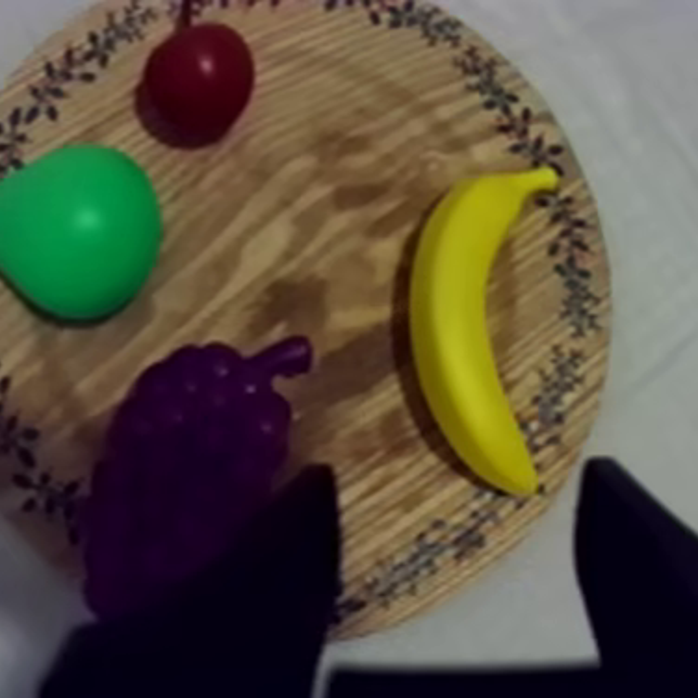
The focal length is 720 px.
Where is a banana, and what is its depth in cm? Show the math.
Pixel: (466, 335)
Opposite edges: (468, 466), (487, 176)
Apparent span = √((487 − 468)² + (466 − 176)²) = 291 px
Real span ≈ 13.7 cm
Distance from the camera = focal length × real span / apparent span = 720 × 13.7 / 291 = 33.9 cm
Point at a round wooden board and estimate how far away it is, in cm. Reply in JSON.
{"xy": [329, 244], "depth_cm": 33.5}
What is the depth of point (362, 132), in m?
0.349
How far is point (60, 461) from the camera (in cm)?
27.8
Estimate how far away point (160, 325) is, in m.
0.306
